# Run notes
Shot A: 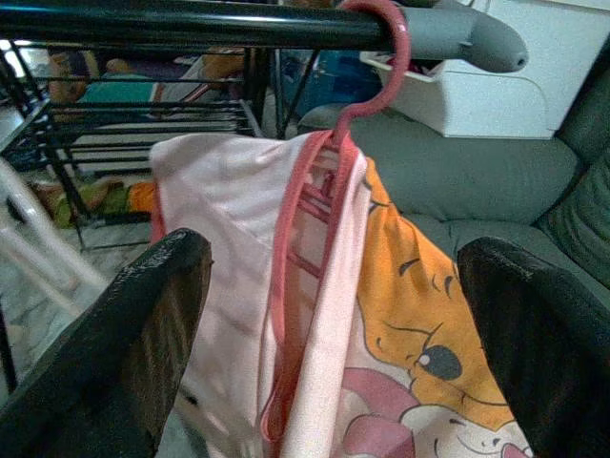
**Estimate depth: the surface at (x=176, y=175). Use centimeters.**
33.0 cm

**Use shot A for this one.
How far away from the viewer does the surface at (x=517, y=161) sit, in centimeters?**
85.5 cm

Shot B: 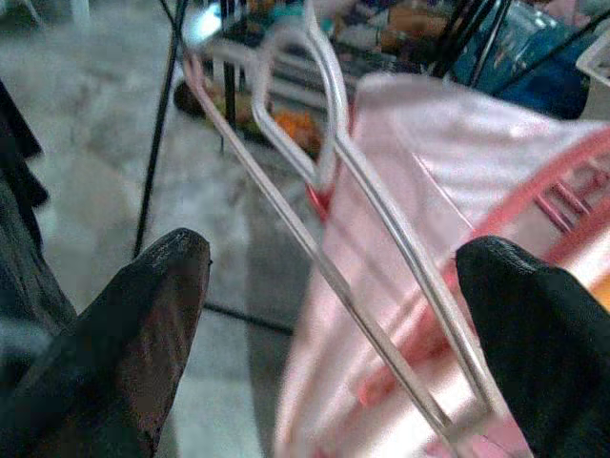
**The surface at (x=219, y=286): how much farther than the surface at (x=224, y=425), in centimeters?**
22.3 cm

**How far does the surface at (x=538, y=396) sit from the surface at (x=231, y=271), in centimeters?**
99.7 cm

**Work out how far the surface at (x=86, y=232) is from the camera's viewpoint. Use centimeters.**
100.0 cm

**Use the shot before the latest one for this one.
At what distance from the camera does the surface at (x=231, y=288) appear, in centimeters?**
31.3 cm

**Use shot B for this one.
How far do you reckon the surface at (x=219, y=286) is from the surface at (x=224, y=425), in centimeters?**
33.4 cm

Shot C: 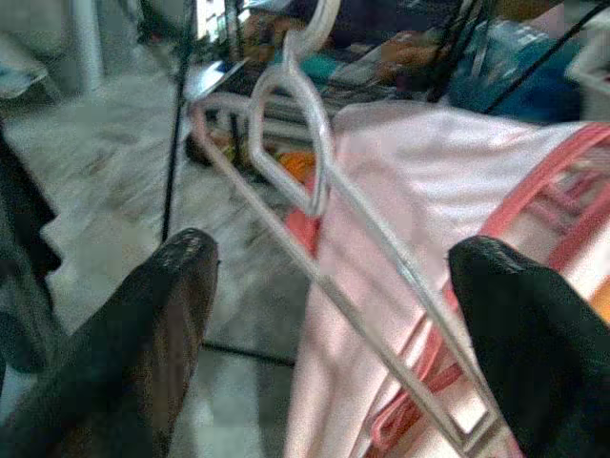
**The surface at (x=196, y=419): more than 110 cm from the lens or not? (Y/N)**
N

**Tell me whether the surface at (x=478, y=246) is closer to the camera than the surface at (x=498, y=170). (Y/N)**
Y

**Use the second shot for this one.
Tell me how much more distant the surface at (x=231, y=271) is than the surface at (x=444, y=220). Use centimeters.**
78.9 cm

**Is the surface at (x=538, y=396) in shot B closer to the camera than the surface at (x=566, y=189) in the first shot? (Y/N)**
Y

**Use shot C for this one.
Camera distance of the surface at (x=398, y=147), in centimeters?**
28.2 cm

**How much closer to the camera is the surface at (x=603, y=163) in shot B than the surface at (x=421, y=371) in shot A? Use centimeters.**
5.3 cm

